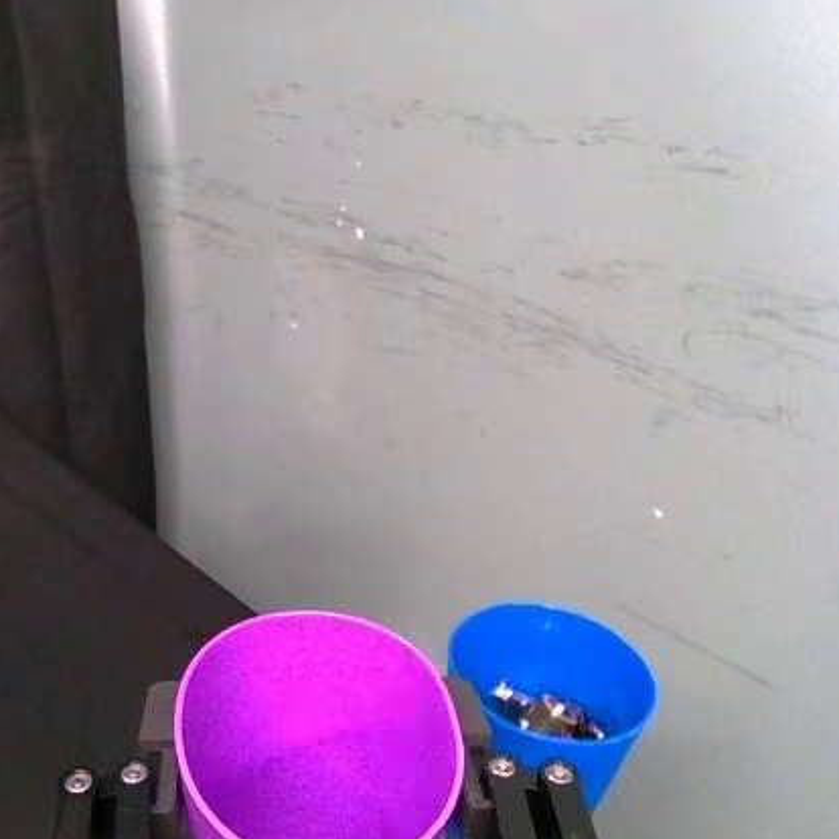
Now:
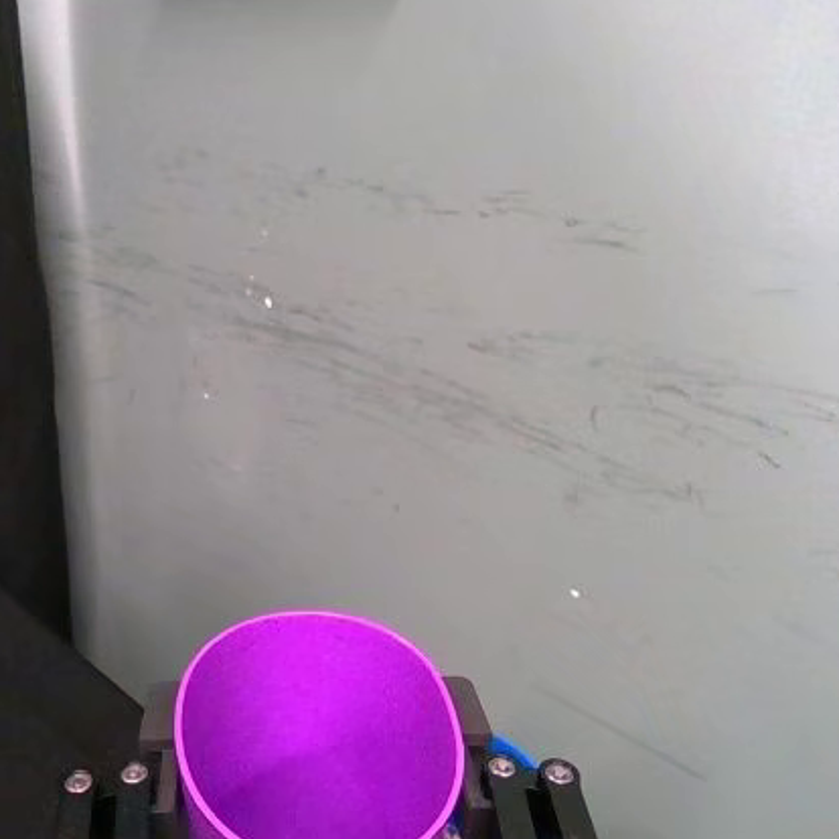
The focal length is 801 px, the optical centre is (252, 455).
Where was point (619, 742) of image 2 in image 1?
[694, 655]
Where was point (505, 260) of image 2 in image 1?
[603, 188]
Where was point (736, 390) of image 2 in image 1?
[833, 314]
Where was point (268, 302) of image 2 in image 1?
[359, 233]
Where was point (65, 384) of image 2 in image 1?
[155, 314]
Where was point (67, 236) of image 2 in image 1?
[158, 169]
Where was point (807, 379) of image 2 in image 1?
out of view
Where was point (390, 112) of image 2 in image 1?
[490, 40]
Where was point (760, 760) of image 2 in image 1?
[836, 672]
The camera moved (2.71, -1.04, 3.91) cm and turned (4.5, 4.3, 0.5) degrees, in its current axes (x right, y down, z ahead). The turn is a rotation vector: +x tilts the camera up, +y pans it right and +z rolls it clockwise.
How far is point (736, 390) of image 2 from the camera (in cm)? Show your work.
In image 1: (833, 314)
Lens distortion: too large to triangulate
Estimated depth ≈ 44.4 cm
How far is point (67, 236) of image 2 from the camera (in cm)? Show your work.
In image 1: (158, 169)
Lens distortion: small
Without the rotation = (158, 169) rotated by (-4.5, -4.3, -0.5) degrees = (97, 236)
Disparity in x = 97 − 67 = 30 px
Pixels from centre = 97 − 252 = -155 px
Depth = (focal length × move right − pixels from centre × move ahead) ÷ disparity = (801 × 2.71 − (-155) × 3.91) ÷ 30 = (2170.71 − (-606.05)) ÷ 30 = 2776.76 ÷ 30 = 92.6 cm
